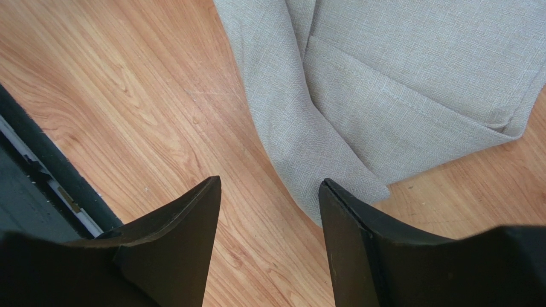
| fingertip-to-cloth seen at x=393, y=84 lateral offset (cm) | right 8.2 |
| the cloth seen at x=393, y=84 forward separation from the fingertips along the gripper's axis (cm) | 6.7 |
